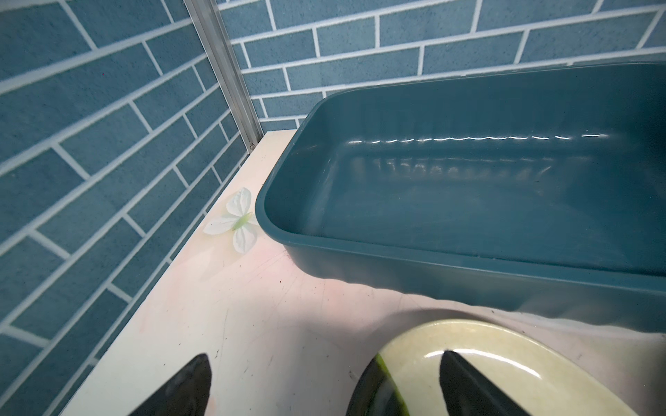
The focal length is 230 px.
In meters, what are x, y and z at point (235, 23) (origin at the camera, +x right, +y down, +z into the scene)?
(-0.140, -0.301, 0.367)

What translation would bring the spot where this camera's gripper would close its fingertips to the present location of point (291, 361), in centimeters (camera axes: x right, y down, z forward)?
(-2.3, 4.3, 8.1)

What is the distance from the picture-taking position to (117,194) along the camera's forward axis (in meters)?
0.270

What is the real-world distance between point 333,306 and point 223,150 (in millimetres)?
358

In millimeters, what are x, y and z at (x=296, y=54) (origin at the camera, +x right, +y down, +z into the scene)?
(-45, -261, 376)

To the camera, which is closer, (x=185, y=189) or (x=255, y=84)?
(x=185, y=189)

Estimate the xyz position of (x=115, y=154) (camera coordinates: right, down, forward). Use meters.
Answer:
(-0.239, -0.079, 0.267)

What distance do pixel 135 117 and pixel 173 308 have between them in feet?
0.736

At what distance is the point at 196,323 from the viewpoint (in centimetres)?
21.2

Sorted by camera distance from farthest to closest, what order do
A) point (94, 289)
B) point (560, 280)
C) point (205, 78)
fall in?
point (205, 78) > point (94, 289) > point (560, 280)

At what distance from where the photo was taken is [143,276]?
11.90 inches

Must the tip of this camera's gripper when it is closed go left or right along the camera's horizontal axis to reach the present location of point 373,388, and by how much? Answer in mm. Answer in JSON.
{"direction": "right", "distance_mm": 31}

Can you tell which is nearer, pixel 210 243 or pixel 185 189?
pixel 210 243

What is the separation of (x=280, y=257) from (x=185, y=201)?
0.213 m

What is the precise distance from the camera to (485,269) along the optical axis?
12.1cm

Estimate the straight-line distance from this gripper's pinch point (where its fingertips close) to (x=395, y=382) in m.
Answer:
0.079

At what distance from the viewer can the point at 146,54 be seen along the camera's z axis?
0.974 feet

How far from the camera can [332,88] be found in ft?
1.315

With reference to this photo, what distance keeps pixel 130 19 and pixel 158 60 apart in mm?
42

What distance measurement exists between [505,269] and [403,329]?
0.082 meters

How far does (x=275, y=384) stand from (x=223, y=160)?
14.72 inches

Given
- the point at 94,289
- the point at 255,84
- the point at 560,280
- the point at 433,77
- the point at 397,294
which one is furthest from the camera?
the point at 255,84

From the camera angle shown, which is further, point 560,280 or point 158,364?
point 158,364

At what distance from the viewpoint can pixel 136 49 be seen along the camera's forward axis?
286mm

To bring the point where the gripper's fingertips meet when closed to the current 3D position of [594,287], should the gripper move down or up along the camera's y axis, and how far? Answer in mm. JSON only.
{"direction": "up", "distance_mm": 25}

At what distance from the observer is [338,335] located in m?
0.180

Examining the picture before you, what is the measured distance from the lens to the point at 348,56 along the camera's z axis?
36.0 cm
